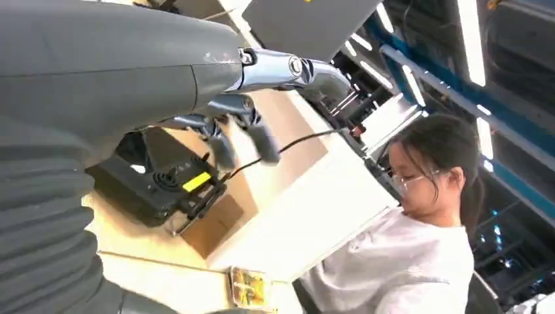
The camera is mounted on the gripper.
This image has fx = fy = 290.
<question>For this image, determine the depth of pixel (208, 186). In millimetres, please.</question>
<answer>~395 millimetres</answer>
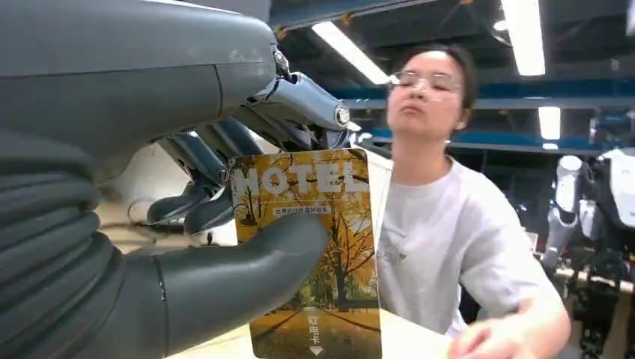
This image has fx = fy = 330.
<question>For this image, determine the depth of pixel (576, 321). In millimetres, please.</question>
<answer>~2041 millimetres</answer>
